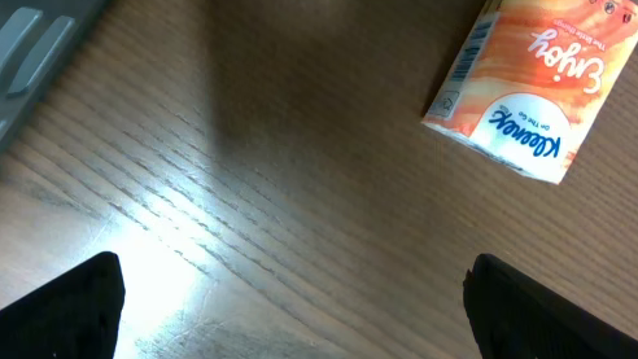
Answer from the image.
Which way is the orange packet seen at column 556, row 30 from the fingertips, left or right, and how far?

9.8cm to the right.

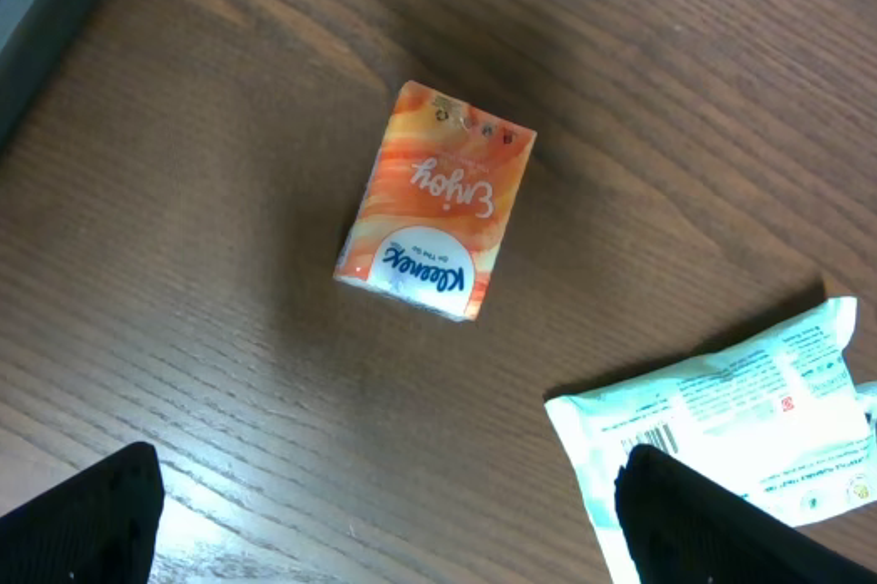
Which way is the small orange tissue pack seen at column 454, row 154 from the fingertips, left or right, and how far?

2.5cm to the right.

